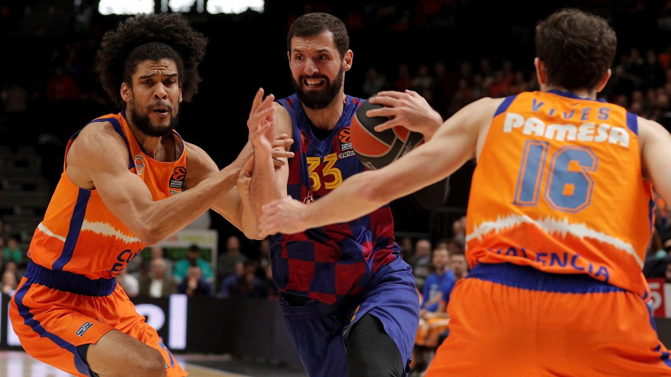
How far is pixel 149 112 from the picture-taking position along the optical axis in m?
4.54

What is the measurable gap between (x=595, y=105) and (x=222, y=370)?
28.2 feet

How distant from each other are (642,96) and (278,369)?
749cm

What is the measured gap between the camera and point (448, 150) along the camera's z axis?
9.72ft

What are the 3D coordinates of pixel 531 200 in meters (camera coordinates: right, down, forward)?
(0.70, 0.04, 2.81)

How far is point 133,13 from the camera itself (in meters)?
20.4

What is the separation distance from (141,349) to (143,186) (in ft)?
2.83

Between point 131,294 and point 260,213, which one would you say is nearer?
point 260,213

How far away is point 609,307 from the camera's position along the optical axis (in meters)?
2.71

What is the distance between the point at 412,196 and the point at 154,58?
31.8 ft

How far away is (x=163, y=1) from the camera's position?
20.0m

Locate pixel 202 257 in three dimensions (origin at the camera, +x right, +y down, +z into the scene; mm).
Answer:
(-2319, 1209, 13719)

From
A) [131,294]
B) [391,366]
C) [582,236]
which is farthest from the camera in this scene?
[131,294]

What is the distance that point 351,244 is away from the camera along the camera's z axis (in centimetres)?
438

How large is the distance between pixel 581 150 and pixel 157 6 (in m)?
18.5

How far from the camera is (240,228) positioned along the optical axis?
4.90 meters

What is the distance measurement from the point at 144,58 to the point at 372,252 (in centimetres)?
178

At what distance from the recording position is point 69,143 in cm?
448

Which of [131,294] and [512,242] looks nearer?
[512,242]

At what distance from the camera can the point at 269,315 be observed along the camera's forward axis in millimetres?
11180

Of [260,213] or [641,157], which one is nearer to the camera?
[641,157]

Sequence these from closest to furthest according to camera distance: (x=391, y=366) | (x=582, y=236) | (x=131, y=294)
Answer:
(x=582, y=236) < (x=391, y=366) < (x=131, y=294)

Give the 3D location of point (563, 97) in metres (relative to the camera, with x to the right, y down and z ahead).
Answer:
(0.86, -0.34, 2.96)
